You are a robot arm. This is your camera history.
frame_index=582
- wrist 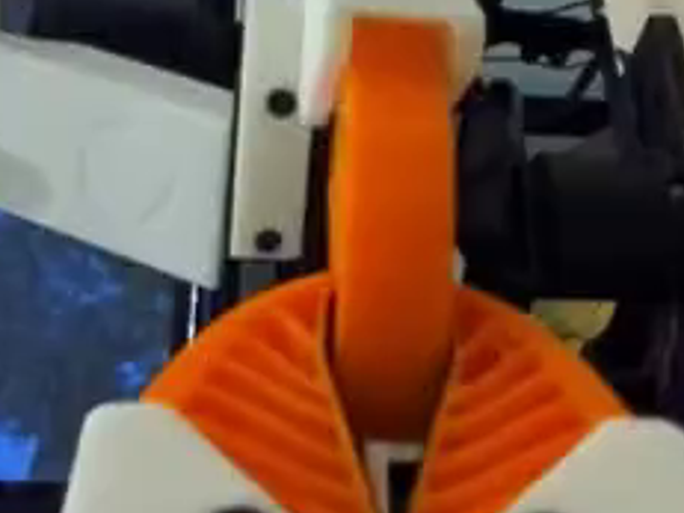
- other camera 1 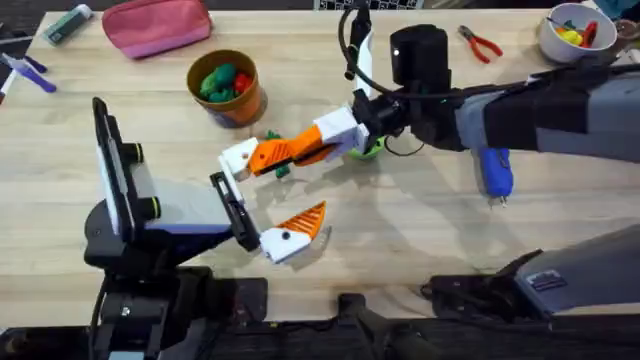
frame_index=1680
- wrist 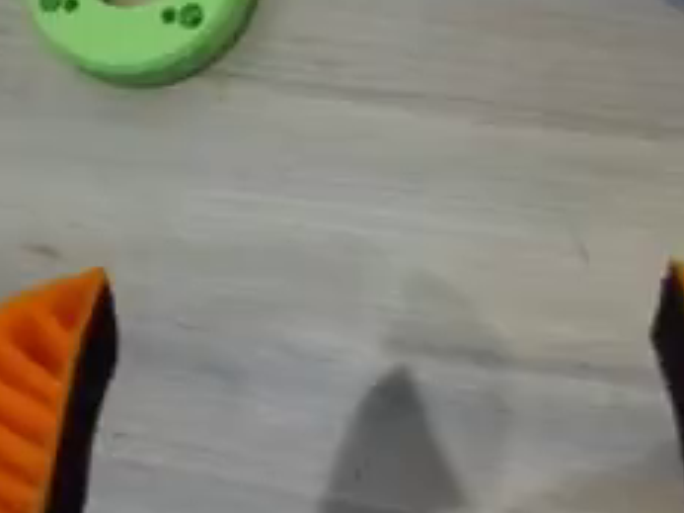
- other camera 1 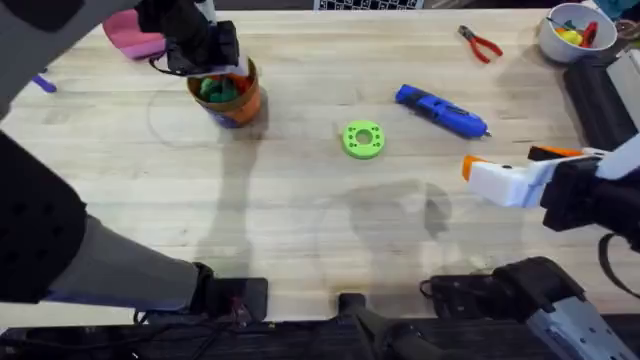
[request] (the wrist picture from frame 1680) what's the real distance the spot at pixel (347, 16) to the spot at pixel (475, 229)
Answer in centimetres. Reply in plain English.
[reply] Approximately 9.8 cm.
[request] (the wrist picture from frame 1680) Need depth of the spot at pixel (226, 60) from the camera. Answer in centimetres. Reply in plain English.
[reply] It's 42.2 cm away.
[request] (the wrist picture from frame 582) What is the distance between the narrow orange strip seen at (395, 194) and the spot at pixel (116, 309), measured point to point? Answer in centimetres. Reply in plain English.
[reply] The distance is about 267.1 cm.
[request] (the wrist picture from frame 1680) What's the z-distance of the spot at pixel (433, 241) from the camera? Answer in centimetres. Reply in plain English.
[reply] It's about 39.6 cm away.
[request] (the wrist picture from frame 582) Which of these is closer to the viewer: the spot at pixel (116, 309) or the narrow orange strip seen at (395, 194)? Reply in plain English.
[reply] Closer: the narrow orange strip seen at (395, 194)
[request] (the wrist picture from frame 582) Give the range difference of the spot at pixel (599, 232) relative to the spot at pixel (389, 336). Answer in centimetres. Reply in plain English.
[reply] The spot at pixel (599, 232) sits 27.5 cm further back.
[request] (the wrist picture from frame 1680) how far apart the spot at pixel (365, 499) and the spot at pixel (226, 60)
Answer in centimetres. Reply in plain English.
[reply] Close to 17.5 cm.
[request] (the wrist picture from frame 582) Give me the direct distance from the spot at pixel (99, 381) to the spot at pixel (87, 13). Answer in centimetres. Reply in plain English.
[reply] About 239.7 cm, straight-line.
